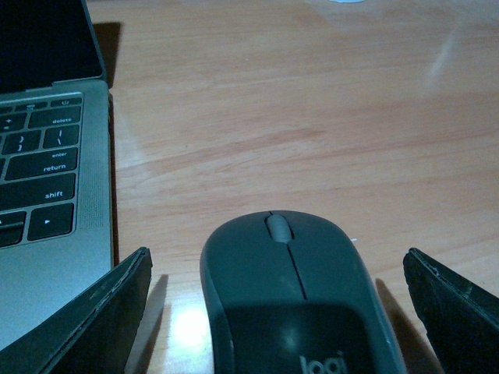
**Question:** Before grasping the dark grey mouse, what lateral and vertical alignment move is needed, in mm?
**Answer:** Right: 4 millimeters / down: 1 millimeter

**Question:** Are the gripper fingertips closer than 60 millimeters to the laptop?
**Answer:** Nope

